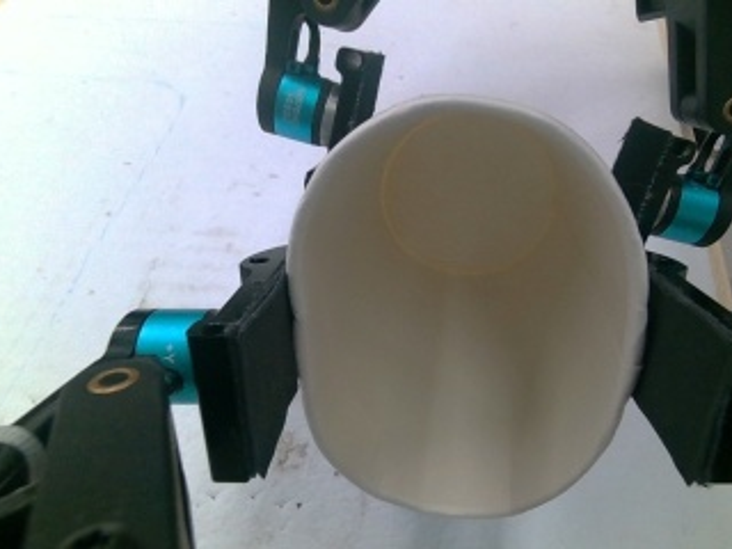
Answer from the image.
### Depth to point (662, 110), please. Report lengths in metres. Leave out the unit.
0.28

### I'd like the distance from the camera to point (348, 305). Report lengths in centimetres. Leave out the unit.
10

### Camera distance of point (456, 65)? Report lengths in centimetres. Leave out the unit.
32

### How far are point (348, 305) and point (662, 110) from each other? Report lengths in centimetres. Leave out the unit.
27

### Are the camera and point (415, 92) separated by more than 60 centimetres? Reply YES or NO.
NO

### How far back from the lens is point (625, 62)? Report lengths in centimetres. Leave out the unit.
31

